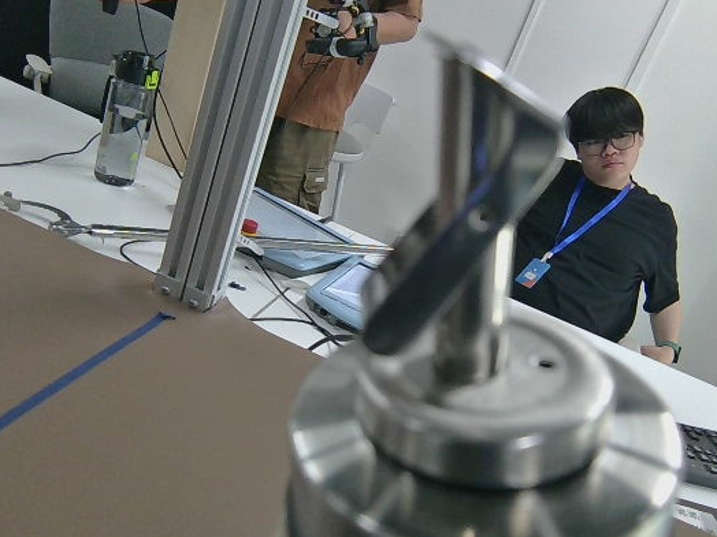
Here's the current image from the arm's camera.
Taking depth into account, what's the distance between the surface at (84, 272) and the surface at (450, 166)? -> Approx. 59.9cm.
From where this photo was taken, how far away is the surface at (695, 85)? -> Approx. 215.4cm.
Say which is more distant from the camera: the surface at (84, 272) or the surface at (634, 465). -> The surface at (84, 272).
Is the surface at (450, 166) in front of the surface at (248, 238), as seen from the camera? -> Yes.
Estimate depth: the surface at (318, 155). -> Approx. 171.6cm.
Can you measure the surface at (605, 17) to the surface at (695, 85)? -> Approx. 39.6cm.
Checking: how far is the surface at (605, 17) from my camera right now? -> Approx. 216.7cm.
